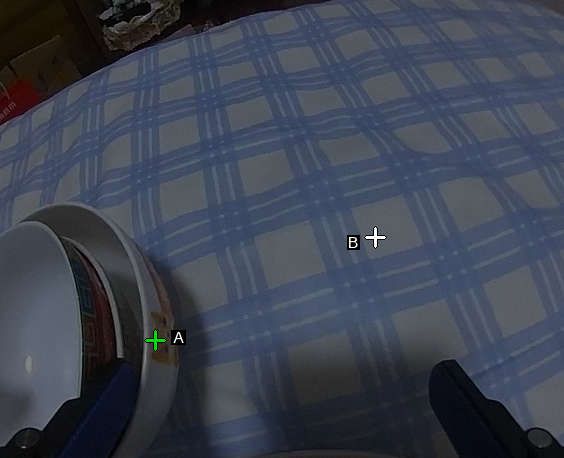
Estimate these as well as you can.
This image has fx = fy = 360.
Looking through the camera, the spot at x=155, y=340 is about 11.3 centimeters away.
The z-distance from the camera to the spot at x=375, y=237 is 17.4 centimeters.
